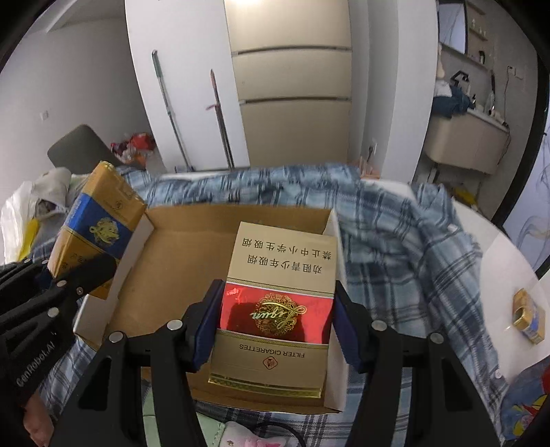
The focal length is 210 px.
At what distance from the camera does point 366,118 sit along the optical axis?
126.9cm

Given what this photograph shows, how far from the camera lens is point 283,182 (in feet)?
0.976

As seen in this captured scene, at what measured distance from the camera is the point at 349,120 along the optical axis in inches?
33.85

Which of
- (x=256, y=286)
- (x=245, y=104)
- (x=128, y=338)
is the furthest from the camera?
(x=245, y=104)

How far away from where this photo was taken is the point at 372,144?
1.235m

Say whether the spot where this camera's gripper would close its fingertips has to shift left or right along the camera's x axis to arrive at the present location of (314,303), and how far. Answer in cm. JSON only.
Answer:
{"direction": "right", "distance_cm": 1.9}

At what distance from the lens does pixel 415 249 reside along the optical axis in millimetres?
183

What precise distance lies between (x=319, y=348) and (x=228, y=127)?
161.3 cm

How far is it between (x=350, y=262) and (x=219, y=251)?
0.470 feet

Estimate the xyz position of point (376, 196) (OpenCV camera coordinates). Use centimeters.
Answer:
(12.9, -4.2, 24.4)

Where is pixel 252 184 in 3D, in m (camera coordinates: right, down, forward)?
(-0.030, -0.064, 0.294)

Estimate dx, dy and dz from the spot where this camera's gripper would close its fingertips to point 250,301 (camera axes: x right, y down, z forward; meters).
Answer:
(-0.013, -0.001, -0.030)

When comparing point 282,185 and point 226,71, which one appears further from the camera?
point 226,71

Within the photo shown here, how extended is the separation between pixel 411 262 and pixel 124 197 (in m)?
0.265

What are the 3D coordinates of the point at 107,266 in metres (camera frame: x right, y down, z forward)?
(-0.114, 0.025, 0.110)

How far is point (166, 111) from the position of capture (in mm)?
1310

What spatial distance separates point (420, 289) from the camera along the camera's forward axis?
16.5 cm

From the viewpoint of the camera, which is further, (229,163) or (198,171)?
(198,171)

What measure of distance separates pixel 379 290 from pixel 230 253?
0.161 meters

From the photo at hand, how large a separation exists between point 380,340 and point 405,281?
0.148m

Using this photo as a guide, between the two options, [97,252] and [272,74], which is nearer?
[97,252]

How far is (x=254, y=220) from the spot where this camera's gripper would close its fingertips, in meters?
0.115

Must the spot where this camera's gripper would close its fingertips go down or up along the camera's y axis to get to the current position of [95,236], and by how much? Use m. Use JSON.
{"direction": "up", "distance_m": 0.032}

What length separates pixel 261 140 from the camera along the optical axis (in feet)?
3.265

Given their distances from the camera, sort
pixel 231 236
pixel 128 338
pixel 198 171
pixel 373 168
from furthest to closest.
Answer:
pixel 198 171 → pixel 373 168 → pixel 231 236 → pixel 128 338

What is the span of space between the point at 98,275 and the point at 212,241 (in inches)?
5.85

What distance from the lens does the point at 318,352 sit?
91 millimetres
